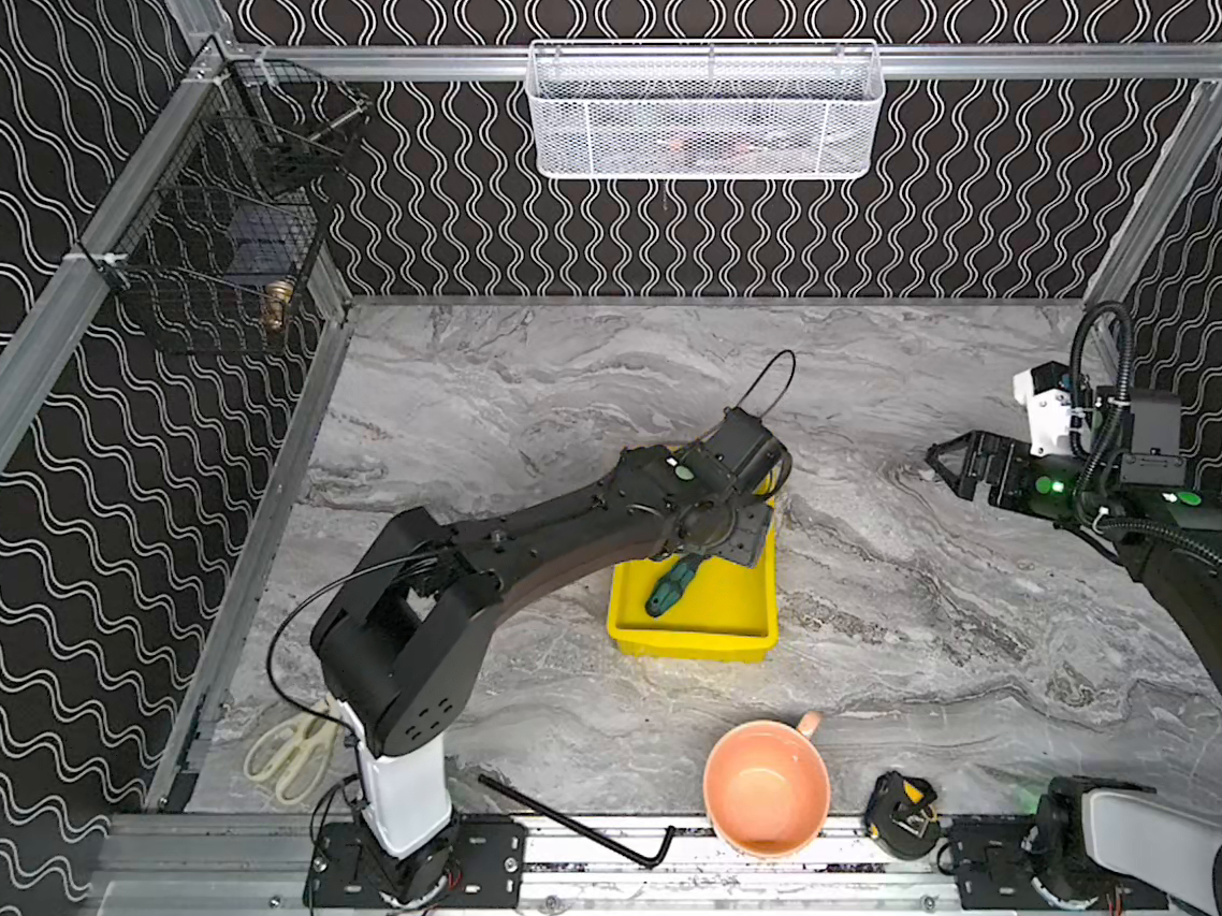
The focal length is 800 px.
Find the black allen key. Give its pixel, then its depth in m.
(652, 861), 0.763 m
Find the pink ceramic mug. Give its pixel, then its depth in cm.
(766, 784), 80.2 cm
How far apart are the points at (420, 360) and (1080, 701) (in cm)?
94.0
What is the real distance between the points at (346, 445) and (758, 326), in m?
0.60
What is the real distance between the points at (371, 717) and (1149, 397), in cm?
60.7
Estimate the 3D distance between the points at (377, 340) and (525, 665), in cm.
55.3
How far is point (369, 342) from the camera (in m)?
1.18
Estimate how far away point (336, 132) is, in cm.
94.1
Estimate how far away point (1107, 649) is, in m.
0.90
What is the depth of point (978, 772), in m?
0.82
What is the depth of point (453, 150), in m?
1.08
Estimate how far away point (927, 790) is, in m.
0.79
